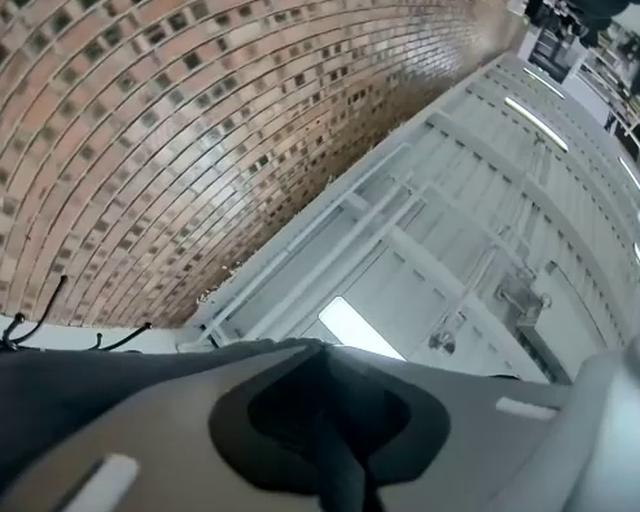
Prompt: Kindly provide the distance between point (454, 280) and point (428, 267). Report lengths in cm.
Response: 24.1cm

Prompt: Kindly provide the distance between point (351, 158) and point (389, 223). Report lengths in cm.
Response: 56.8cm

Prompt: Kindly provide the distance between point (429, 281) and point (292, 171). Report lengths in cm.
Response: 137.5cm

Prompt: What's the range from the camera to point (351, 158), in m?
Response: 1.342m

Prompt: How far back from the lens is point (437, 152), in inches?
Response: 76.0in

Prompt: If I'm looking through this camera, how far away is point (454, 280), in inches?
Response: 53.7in

